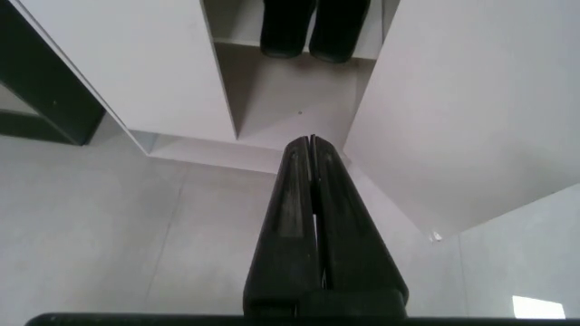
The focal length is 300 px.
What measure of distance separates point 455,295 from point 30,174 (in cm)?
120.6

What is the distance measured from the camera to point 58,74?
748 millimetres

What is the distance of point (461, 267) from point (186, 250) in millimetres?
691

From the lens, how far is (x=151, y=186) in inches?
32.95

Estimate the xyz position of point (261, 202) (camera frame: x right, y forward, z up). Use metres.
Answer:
(-0.069, 0.805, -0.112)

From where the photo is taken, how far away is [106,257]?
2.499 ft

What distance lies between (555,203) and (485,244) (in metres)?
0.24

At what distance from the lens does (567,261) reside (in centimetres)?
71.4

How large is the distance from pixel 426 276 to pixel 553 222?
0.38 m

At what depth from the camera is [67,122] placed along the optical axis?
788 mm

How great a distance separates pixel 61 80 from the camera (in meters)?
0.76

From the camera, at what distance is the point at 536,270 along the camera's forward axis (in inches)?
27.85

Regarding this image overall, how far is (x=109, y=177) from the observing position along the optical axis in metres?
0.86

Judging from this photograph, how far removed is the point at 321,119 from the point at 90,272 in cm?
70.2

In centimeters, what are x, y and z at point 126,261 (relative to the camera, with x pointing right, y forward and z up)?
(-41.2, 75.7, -25.8)

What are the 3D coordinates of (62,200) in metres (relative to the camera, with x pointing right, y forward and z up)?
(-0.636, 0.836, -0.112)

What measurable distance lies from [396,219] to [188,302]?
564 millimetres

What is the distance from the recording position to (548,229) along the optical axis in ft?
2.46
